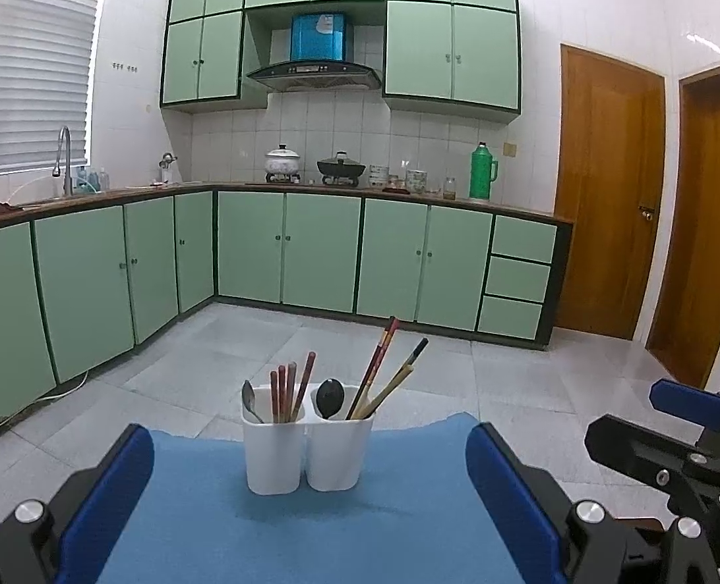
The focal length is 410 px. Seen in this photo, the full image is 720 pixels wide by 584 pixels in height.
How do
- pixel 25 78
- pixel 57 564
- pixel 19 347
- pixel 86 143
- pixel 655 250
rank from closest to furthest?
1. pixel 57 564
2. pixel 19 347
3. pixel 25 78
4. pixel 86 143
5. pixel 655 250

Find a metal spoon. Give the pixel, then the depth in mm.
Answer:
(250, 399), 446 mm

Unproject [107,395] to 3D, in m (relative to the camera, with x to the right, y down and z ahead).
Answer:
(-1.030, 0.418, 1.390)

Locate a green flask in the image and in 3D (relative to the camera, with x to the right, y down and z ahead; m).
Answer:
(484, 171), at (0.702, -0.673, 2.121)

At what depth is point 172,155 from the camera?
2534 mm

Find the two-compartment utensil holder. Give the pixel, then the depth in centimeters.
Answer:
[305,448], 44.4 centimeters

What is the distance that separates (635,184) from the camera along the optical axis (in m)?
2.353

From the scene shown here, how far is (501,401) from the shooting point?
5.532 ft

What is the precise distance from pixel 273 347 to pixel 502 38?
2.178 m

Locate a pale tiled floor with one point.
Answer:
(368,340)

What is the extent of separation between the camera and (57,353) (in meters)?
1.265

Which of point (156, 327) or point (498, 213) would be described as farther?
point (498, 213)

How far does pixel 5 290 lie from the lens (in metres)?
0.994

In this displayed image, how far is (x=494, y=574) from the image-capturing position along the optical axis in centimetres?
34.6

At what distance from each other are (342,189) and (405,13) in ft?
3.836

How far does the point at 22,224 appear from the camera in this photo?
1.037 meters

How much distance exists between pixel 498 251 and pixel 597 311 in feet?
3.873

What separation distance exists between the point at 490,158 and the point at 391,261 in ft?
2.718

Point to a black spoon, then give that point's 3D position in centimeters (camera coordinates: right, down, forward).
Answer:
(330,397), at (-3.4, 12.7, 47.8)

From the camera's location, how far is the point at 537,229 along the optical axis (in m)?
2.071

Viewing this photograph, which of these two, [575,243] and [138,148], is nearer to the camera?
[138,148]

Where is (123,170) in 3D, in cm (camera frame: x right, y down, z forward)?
(-146.5, -80.1, 216.6)
